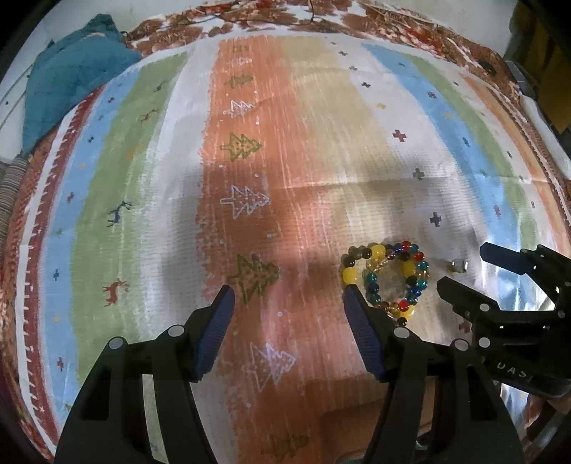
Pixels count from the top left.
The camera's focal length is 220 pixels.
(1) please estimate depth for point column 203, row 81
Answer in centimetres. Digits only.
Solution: 25.4
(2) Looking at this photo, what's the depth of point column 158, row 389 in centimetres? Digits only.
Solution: 4.4
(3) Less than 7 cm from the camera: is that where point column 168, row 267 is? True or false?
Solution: false
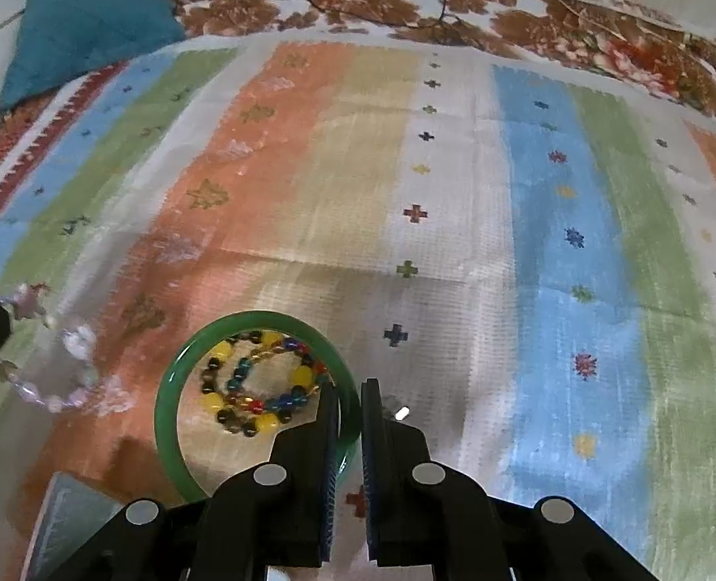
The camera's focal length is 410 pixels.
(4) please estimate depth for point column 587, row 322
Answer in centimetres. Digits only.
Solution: 27.5
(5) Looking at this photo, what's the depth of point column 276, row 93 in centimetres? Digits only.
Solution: 45.5
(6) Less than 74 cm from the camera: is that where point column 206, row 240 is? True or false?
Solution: true
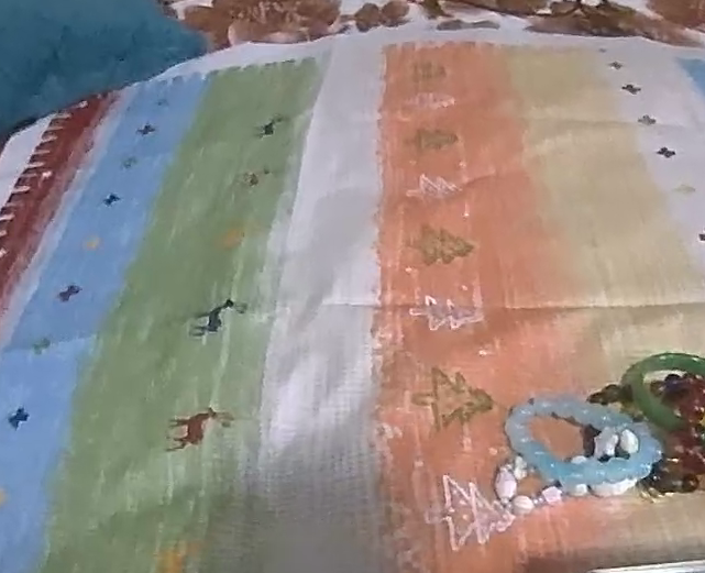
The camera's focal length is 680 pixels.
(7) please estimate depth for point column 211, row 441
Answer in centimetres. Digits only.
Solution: 34.5
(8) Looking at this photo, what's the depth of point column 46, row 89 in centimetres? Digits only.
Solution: 69.3
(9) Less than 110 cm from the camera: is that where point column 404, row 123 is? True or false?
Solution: true
